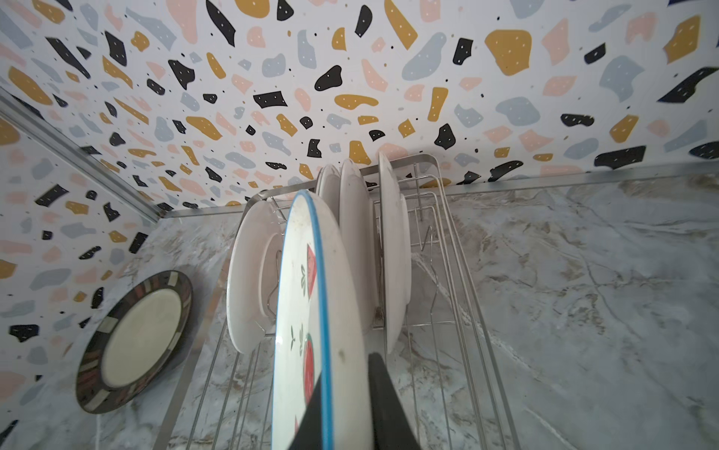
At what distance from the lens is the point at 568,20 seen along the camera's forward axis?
27.4 cm

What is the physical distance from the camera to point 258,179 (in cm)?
56.3

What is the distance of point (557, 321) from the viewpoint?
289mm

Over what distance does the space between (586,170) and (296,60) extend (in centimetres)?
47.5

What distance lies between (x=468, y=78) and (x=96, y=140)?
0.750 m

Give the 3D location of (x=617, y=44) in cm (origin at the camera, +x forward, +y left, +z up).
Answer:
(28.2, -29.6, 18.8)

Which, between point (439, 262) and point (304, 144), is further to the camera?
point (304, 144)

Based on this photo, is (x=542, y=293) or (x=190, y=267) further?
(x=190, y=267)

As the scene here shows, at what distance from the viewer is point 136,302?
502 millimetres

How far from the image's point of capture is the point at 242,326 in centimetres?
26.4

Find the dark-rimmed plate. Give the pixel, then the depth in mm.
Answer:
(136,338), 455 mm

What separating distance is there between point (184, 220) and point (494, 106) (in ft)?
2.370

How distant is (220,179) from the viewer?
1.931 feet

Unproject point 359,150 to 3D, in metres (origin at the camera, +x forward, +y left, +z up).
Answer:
(0.458, -0.010, 0.124)

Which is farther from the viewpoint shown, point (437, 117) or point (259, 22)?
point (437, 117)

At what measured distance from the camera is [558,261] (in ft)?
1.065

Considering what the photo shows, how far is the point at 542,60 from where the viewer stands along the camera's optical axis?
30.6 centimetres

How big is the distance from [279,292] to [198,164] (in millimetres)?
477
